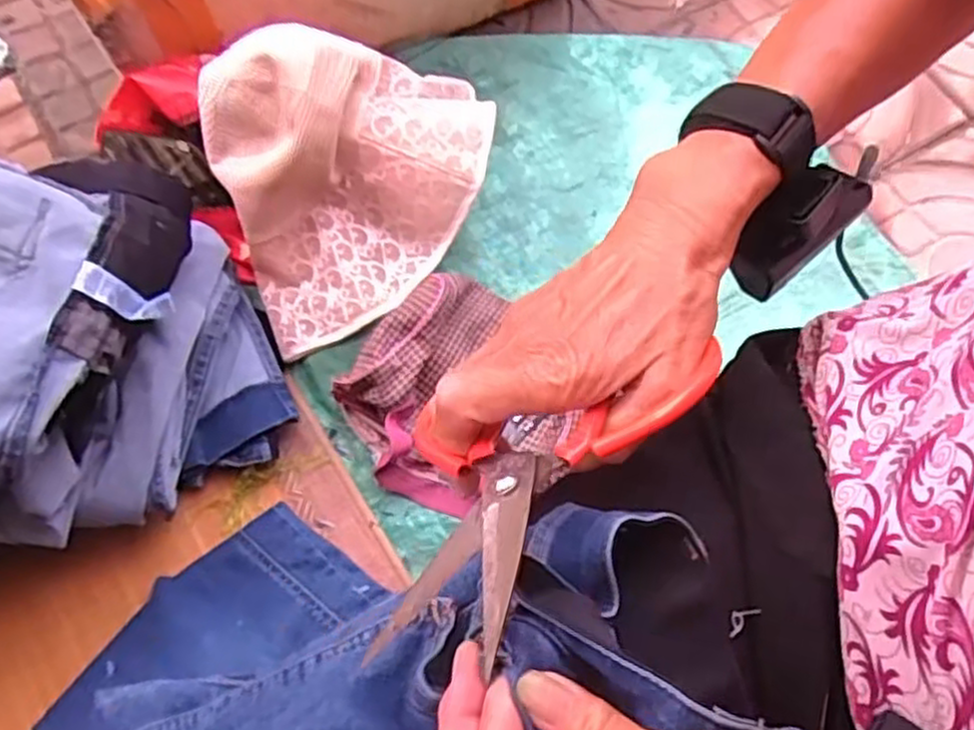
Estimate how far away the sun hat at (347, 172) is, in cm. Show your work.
Endpoints: (295, 24), (295, 362)
True size ≈ 31.5 cm
Size in the image = 362 - 24 = 338 px
Focal length ≈ 760 px
Depth = focal length × true size / size in the image = 760 × 31.5 / 338 = 70.8 cm
